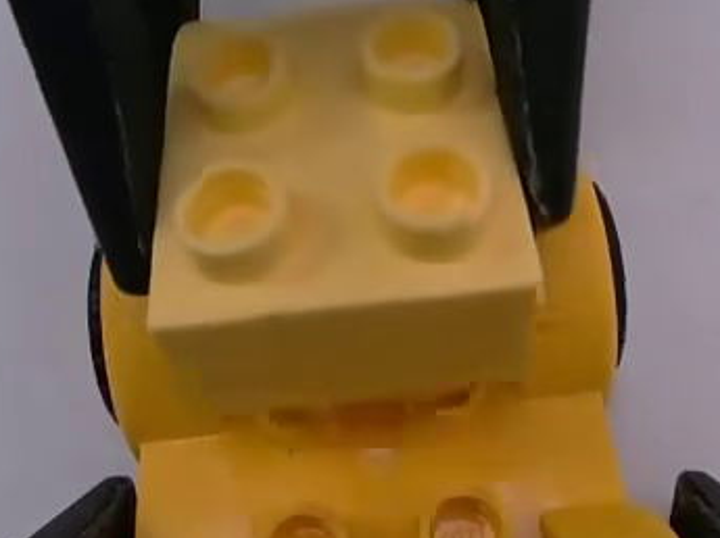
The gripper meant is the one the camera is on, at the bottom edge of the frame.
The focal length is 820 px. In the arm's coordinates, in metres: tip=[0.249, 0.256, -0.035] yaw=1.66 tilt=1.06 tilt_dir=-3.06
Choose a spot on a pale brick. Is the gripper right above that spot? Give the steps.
Pale brick: pixel (343, 288)
Spot straight below the gripper: (411, 524)
Error right in the image ≈ -0.005 m
Error up in the image ≈ 0.009 m
Image right, in the arm's axes = (cos(yaw), sin(yaw)) = (cos(1.66), sin(1.66)) = (-0.089, 0.996)
Image up, in the arm's axes = (-sin(yaw), cos(yaw)) = (-0.996, -0.089)
Move = error right × image right + error up × image up = -0.005 × (-0.089, 0.996) + 0.009 × (-0.996, -0.089) = (-0.009, -0.006) m
Target = tip + move = (0.249, 0.256) + (-0.009, -0.006) = (0.240, 0.250) m
Distance to move = √((-0.009)² + (-0.006)²) = 0.011 m
Lined up (within 0.02 m)? 0.011 < 0.02, so yes
